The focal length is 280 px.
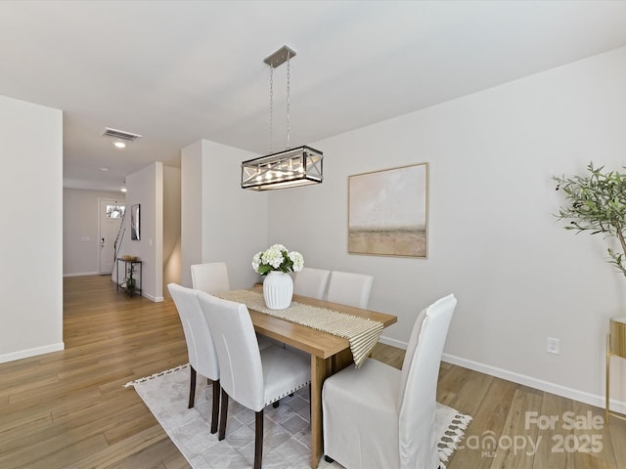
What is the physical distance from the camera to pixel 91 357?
114 inches

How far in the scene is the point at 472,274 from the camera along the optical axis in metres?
2.67

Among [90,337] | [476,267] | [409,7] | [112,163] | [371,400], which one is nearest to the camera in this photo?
[371,400]

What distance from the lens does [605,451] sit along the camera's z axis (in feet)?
5.48

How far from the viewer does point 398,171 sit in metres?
3.17

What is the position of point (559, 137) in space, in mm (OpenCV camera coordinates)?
(1982, -781, 2248)

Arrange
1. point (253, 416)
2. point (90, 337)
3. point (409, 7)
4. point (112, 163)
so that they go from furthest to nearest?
1. point (112, 163)
2. point (90, 337)
3. point (253, 416)
4. point (409, 7)

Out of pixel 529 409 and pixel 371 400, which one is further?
pixel 529 409

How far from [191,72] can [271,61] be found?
0.72 m

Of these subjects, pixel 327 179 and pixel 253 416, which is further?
pixel 327 179

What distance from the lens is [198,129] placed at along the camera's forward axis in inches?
144

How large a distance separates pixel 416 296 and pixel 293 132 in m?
2.54

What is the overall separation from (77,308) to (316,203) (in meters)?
4.39

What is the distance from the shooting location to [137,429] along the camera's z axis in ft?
6.07

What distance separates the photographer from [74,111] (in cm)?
311

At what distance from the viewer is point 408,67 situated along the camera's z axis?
2266 mm

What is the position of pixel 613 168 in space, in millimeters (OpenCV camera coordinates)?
(2198, -482, 2047)

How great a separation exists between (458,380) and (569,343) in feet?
2.96

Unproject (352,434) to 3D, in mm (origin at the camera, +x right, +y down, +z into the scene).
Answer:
(207, 1046, 1465)

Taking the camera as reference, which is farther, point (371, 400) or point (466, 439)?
point (466, 439)

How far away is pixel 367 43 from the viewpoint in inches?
78.0

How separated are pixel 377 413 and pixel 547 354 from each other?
1.87m

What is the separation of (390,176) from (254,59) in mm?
1854
